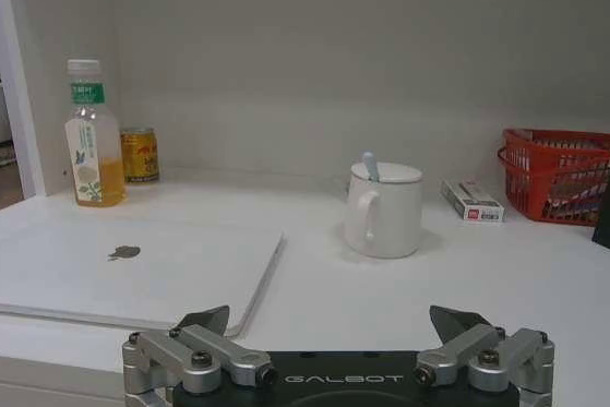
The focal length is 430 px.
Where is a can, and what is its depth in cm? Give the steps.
Location: (140, 155)
Opposite edges: (137, 128), (142, 181)
Span in pixels = √((142 − 137)² + (181 − 128)²) = 53 px
Physical span ≈ 8.8 cm
Depth = focal length × physical span / span in pixels = 430 × 8.8 / 53 = 71.4 cm
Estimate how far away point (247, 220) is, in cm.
59.6
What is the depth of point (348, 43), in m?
0.736
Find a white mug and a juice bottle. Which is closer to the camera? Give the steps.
White mug: at (383, 219), depth ≈ 48.1 cm
Juice bottle: at (92, 128), depth ≈ 57.8 cm
Depths: 48.1 < 57.8
Answer: white mug
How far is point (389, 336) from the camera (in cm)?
35.8
